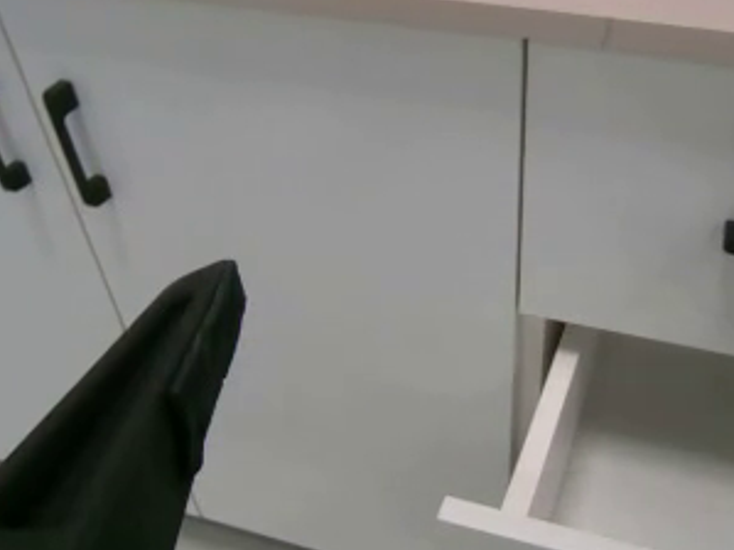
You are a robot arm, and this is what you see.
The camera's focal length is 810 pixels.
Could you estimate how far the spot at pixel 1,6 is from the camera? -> 62.0 cm
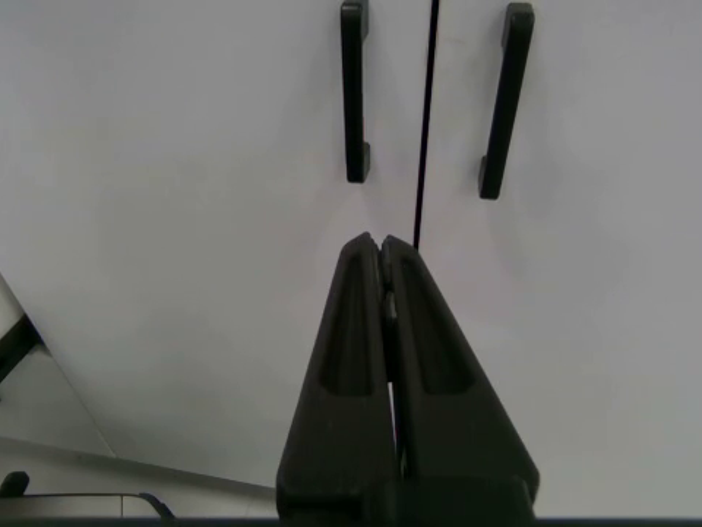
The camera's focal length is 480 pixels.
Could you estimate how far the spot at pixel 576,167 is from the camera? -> 27.9 cm
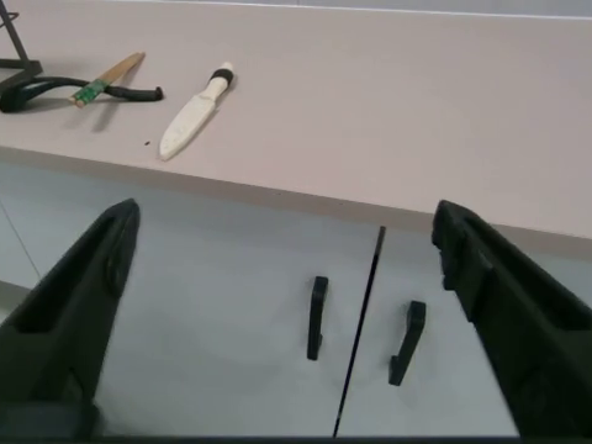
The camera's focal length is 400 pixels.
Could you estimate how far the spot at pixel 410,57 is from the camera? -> 54.3 cm
